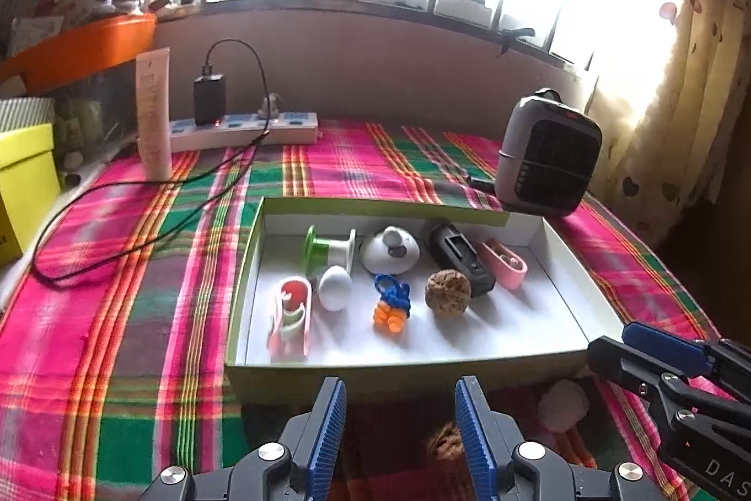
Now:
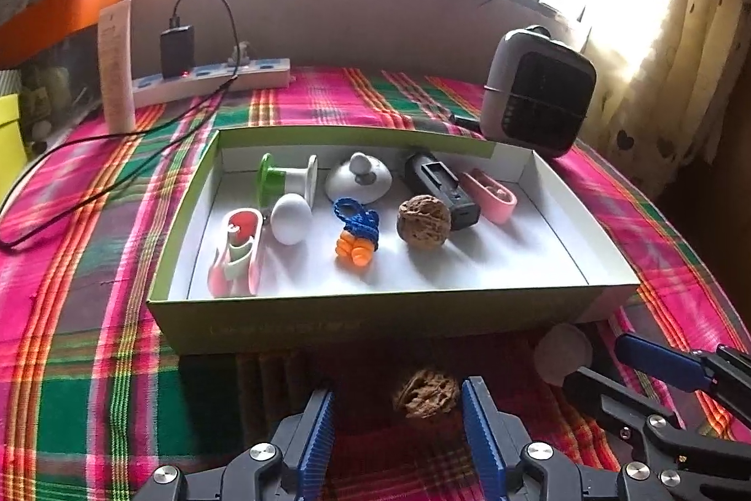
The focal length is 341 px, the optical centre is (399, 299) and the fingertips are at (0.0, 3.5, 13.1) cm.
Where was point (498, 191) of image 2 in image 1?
[511, 260]
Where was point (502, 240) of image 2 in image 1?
[514, 305]
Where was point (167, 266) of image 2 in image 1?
[235, 332]
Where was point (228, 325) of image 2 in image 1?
[290, 386]
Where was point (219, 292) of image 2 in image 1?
[277, 353]
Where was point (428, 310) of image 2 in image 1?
[452, 371]
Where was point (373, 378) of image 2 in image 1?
[409, 430]
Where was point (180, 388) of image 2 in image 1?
[243, 433]
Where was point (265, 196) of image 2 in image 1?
[311, 265]
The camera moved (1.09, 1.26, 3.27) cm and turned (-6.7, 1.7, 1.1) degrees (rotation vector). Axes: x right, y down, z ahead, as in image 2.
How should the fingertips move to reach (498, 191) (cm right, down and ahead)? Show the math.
Same point in image 1: (511, 260)
Lens distortion: too large to triangulate
Depth ≈ 22.3 cm
Right of the camera ≈ 6.9 cm
Down from the camera ≈ -7.5 cm
From the fingertips = (right, down, depth) − fingertips = (6.9, -7.5, 22.3) − (0.0, 3.5, 13.1) = (6.9, -11.0, 9.2) cm
Between the fingers? no
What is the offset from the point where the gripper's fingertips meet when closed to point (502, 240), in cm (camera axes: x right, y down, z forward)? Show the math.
Same point in image 1: (514, 305)
Lens distortion: too large to triangulate
Depth ≈ 21.3 cm
Right of the camera ≈ 6.7 cm
Down from the camera ≈ -3.8 cm
From the fingertips = (right, down, depth) − fingertips = (6.7, -3.8, 21.3) − (0.0, 3.5, 13.1) = (6.7, -7.3, 8.2) cm
Between the fingers? no
